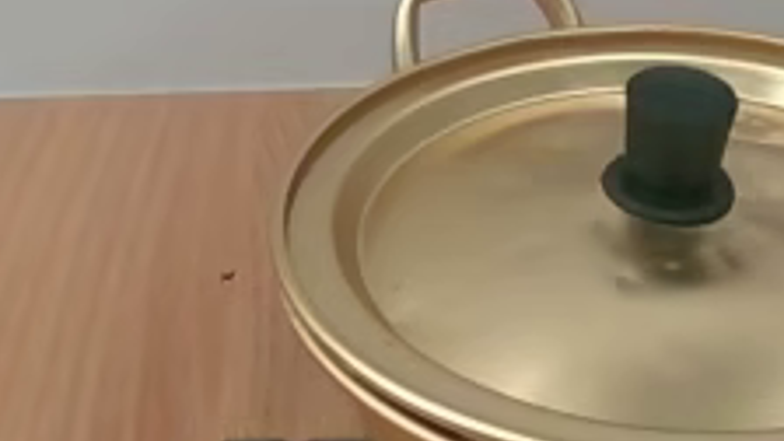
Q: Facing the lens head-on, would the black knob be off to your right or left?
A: left
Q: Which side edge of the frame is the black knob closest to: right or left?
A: right
